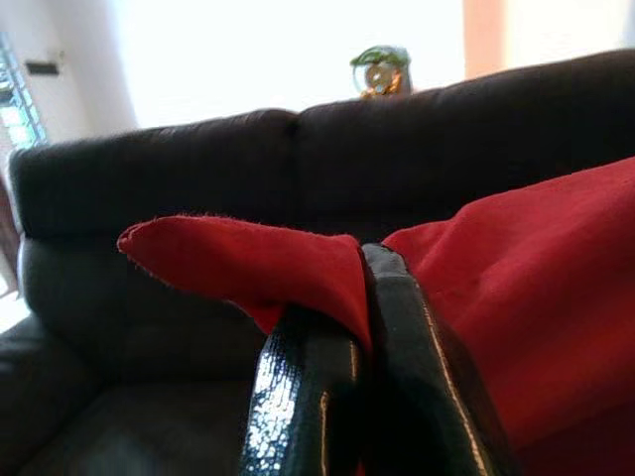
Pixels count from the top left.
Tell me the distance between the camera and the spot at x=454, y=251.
About 0.104 meters
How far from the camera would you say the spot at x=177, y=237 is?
About 0.062 meters
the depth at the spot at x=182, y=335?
About 0.815 meters
